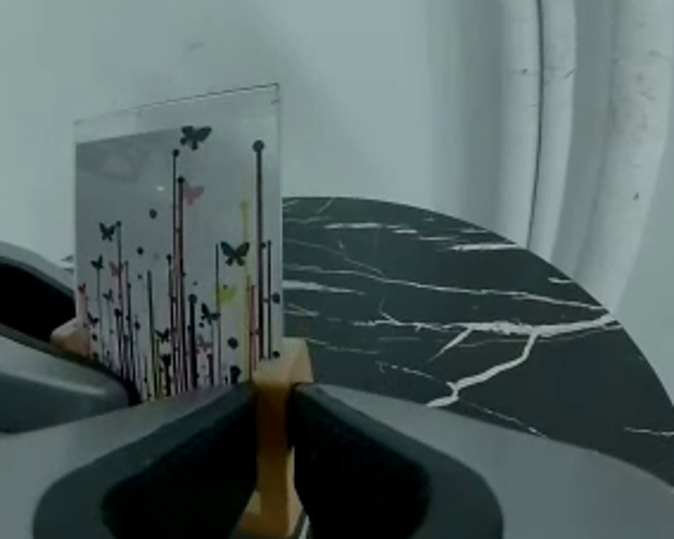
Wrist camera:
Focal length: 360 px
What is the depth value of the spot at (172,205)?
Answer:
11.0 centimeters
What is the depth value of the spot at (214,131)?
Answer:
10.7 centimeters
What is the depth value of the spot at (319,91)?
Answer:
61.2 centimeters
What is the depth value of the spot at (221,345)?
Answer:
11.7 centimeters
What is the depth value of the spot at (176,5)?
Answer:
42.8 centimeters
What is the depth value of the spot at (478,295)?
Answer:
34.4 centimeters
